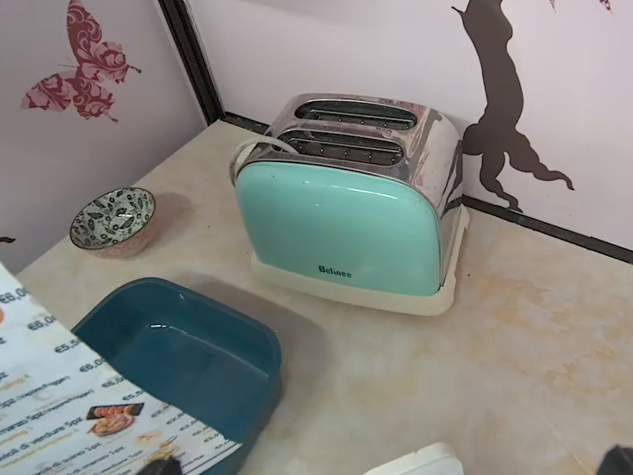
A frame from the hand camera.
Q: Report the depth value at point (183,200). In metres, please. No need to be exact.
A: Around 0.80 metres.
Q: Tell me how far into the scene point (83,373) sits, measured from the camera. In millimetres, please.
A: Around 197 millimetres.
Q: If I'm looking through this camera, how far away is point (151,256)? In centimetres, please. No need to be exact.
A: Around 73 centimetres.
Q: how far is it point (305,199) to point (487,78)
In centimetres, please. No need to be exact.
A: Around 30 centimetres.
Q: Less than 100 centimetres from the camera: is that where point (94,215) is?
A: Yes.
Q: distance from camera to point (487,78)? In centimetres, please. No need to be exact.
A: Around 57 centimetres.
